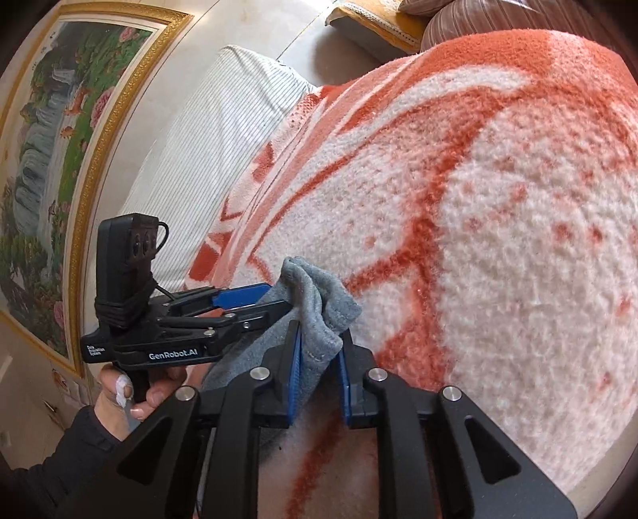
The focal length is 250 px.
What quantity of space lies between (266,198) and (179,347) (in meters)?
0.348

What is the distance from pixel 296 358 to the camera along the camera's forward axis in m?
0.095

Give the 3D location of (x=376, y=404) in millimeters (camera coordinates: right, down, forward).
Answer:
(19, 46, 69)

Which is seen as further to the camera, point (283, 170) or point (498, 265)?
point (283, 170)

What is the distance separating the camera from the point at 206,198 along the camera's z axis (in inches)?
24.28

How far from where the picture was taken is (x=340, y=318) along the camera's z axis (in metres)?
0.115

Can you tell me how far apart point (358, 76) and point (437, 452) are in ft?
3.417

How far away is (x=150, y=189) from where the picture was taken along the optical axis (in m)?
0.581

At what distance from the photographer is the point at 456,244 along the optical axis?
0.097 metres

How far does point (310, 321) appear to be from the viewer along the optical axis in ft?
0.363

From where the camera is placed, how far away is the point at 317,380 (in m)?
0.105

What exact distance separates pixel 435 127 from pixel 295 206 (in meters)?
0.188

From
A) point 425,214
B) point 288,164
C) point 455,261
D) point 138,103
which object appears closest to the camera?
point 455,261

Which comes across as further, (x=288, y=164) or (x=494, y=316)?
(x=288, y=164)

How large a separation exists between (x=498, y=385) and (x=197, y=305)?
0.216m

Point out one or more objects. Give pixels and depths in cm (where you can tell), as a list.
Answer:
- grey cuff (319,315): 11.5 cm
- white striped cushion (207,148): 57.6 cm
- gold-framed painting (52,152)

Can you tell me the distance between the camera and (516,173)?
7.8 cm

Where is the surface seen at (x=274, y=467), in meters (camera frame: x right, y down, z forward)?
(-0.029, 0.141, 0.124)
